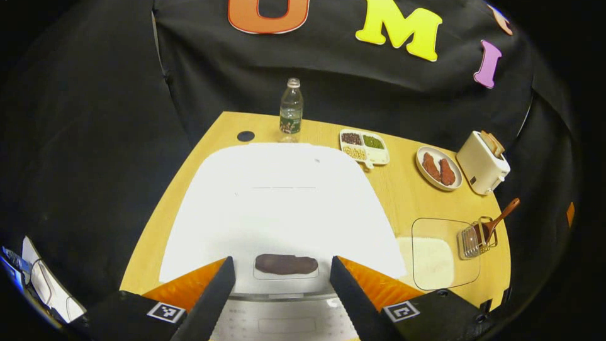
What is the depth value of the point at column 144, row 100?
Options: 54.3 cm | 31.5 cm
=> 54.3 cm
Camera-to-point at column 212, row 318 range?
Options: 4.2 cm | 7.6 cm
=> 7.6 cm
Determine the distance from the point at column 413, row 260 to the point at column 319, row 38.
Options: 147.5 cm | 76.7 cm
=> 76.7 cm
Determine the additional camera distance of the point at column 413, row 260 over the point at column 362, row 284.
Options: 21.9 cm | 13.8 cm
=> 21.9 cm
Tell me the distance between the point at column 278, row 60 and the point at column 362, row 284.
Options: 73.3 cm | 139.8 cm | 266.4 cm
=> 73.3 cm
